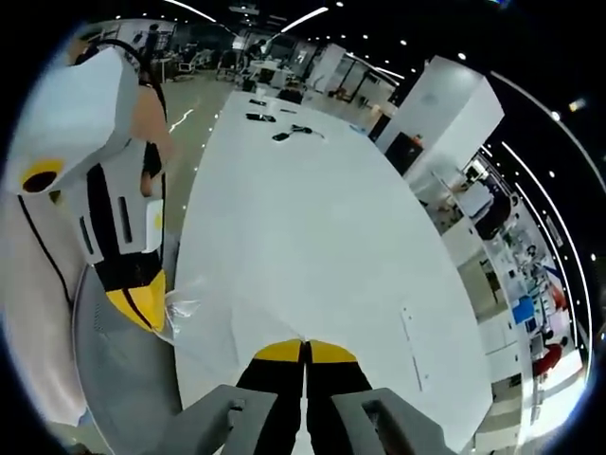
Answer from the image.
I'd like the distance from the camera to the spot at pixel (228, 119). Roughly is fine. 79 cm.
Let me know the depth of the spot at pixel (230, 333). Roughly is fine. 33 cm.
Next: the spot at pixel (353, 316) or the spot at pixel (363, 94), which is closer to the camera? The spot at pixel (353, 316).
How much distance separates the camera from the spot at pixel (213, 376)? Roughly is fine. 27 cm.
